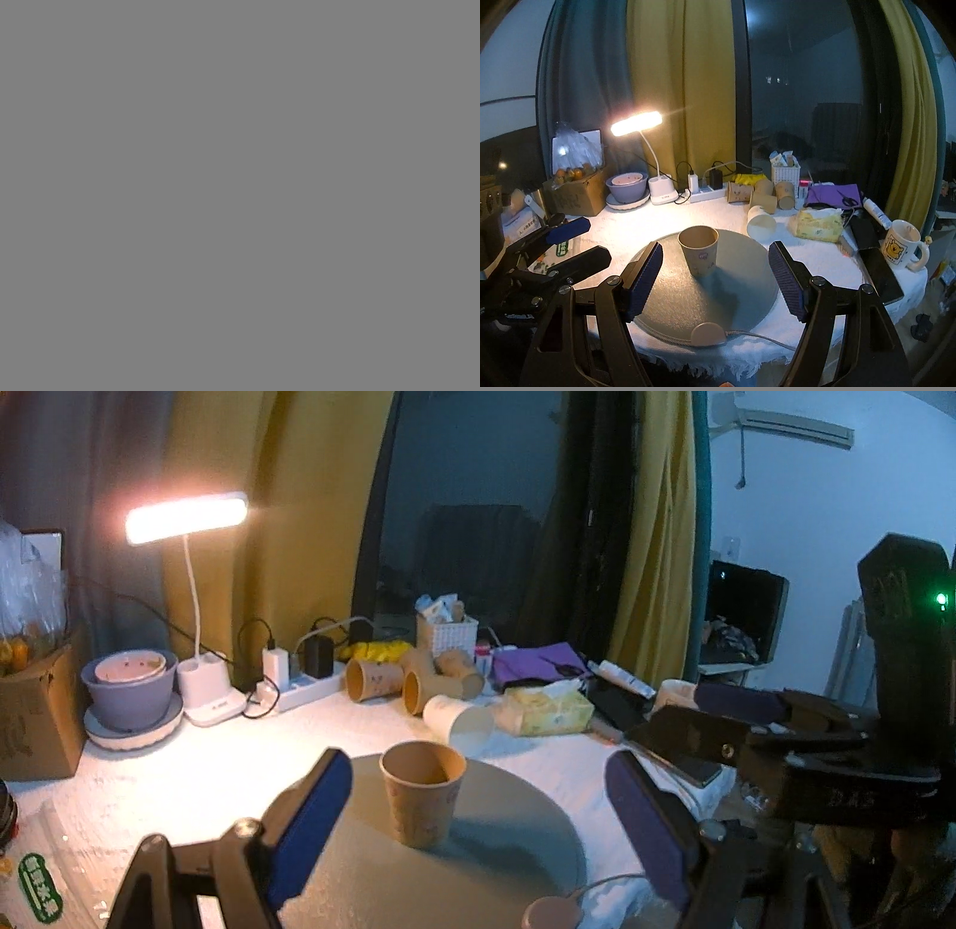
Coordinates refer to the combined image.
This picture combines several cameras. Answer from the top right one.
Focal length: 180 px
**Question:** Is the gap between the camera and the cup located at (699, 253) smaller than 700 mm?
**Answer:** yes

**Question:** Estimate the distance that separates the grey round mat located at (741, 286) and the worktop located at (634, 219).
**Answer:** Best guess: 387 mm.

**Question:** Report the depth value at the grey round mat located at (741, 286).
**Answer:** I'd say 299 mm.

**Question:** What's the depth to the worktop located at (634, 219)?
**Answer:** Somewhere near 529 mm.

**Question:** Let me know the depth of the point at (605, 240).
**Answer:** The camera is 423 mm from the point at (605, 240).

